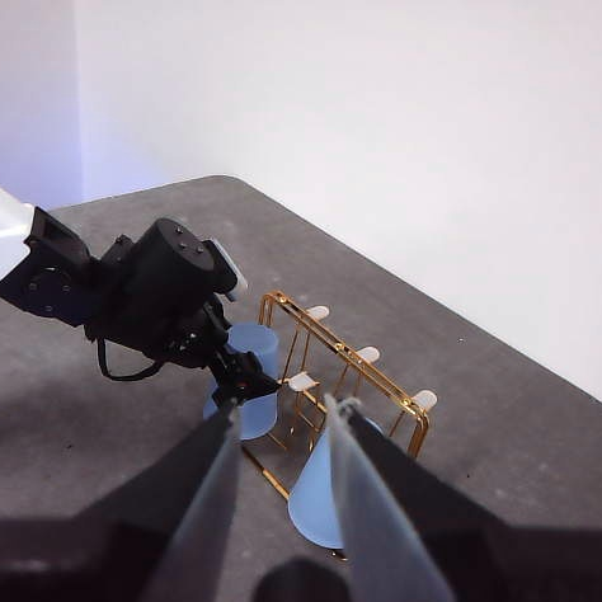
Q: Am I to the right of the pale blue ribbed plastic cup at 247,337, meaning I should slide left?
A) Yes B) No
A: A
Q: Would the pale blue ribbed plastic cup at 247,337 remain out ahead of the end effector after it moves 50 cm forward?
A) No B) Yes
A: A
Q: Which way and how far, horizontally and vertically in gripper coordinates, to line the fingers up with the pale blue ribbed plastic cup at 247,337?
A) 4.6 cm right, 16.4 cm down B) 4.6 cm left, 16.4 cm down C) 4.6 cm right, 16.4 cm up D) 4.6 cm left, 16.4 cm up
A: B
